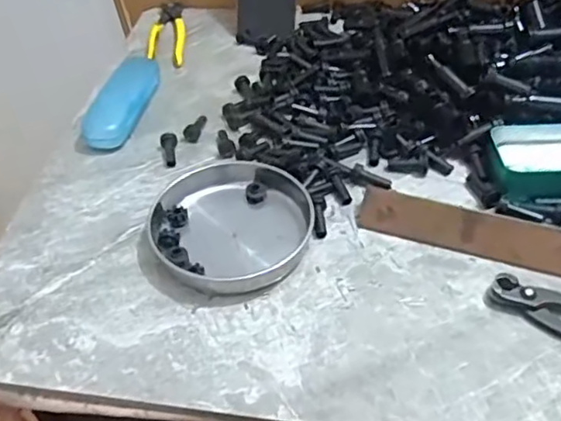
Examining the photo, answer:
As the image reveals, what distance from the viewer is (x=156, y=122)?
66.4 cm

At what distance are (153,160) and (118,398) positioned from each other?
0.885 ft

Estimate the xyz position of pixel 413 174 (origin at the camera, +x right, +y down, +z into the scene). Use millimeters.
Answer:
(127, -34, 583)

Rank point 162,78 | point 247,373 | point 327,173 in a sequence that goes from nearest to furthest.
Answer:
1. point 247,373
2. point 327,173
3. point 162,78

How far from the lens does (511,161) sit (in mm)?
624

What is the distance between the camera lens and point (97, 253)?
0.52 meters

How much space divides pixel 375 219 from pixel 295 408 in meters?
0.19

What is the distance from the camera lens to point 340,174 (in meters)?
0.57

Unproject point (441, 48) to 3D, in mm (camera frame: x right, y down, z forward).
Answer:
(176, -178, 668)

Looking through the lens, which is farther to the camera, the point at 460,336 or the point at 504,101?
the point at 504,101

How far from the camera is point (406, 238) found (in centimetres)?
52.1

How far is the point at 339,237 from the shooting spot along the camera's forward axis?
0.53 metres

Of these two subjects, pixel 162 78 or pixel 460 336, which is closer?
pixel 460 336

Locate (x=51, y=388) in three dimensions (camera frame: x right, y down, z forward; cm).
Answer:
(-16.6, 12.9, 42.6)

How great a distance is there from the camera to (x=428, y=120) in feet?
2.03

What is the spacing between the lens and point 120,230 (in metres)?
0.54

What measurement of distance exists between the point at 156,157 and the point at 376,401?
1.103ft

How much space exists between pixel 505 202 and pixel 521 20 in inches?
11.39

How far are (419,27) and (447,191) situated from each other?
0.791 ft

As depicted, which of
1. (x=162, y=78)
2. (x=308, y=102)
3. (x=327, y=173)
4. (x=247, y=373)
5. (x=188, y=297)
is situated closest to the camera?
(x=247, y=373)

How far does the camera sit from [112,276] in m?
0.50

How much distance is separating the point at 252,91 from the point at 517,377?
0.41 meters

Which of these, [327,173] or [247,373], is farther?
[327,173]
